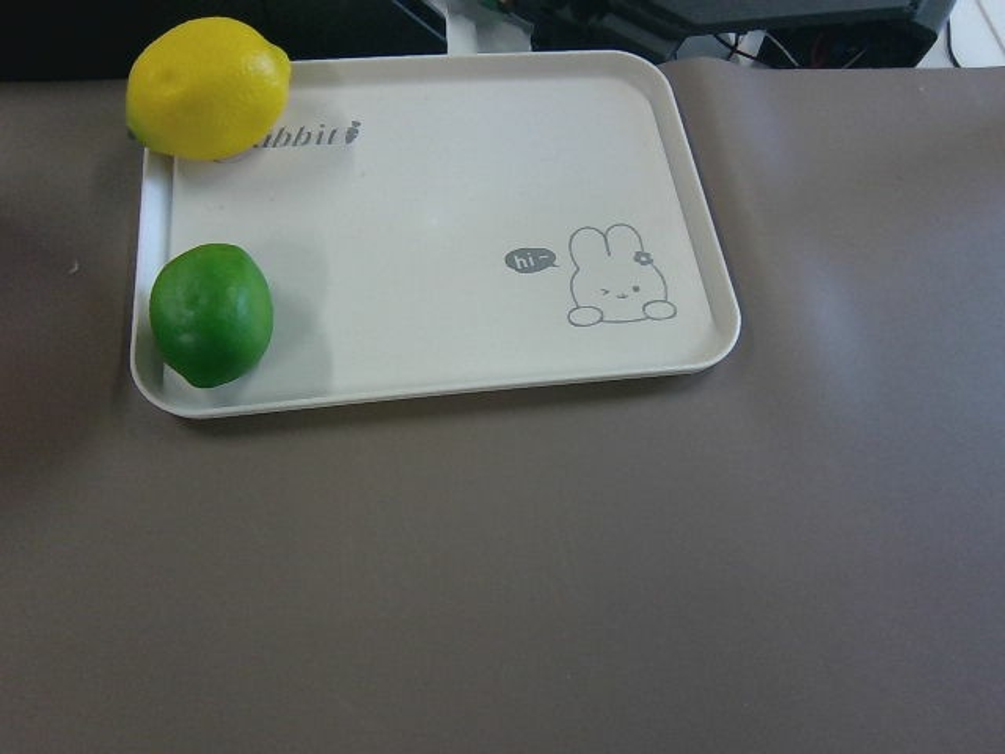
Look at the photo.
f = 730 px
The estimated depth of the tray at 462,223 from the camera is 39.4 centimeters.
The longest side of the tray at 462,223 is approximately 29.9 centimeters.
